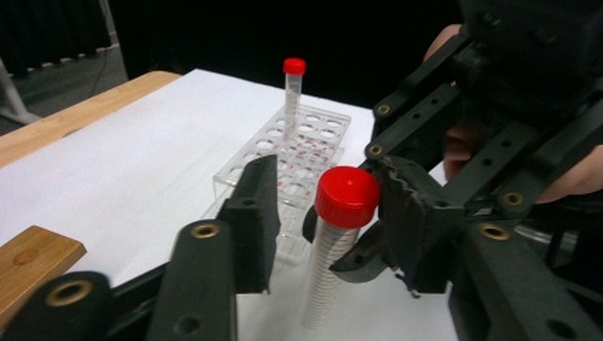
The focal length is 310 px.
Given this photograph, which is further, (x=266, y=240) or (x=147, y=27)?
(x=147, y=27)

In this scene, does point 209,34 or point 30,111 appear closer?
point 209,34

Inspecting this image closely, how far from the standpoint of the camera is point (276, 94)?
0.541m

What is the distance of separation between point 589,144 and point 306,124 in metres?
0.245

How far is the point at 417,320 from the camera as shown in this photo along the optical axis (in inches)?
9.48

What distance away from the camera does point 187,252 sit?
0.064 m

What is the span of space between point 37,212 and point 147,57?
1.274 m

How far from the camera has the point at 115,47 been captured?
2.338 m

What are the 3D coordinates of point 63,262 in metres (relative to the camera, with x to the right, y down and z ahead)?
(-0.125, 0.048, 0.161)

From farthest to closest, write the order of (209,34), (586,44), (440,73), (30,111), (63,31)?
1. (63,31)
2. (30,111)
3. (209,34)
4. (440,73)
5. (586,44)

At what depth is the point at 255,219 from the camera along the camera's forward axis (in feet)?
0.250

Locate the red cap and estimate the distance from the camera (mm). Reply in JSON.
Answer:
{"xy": [347, 195], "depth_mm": 101}

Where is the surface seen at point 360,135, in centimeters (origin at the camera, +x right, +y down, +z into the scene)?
(8.7, -5.2, 45.6)

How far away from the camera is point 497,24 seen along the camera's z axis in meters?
0.117

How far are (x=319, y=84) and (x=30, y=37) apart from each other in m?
1.879

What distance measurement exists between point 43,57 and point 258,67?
1.657m

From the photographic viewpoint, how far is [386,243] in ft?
0.375

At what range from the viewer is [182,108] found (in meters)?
0.471
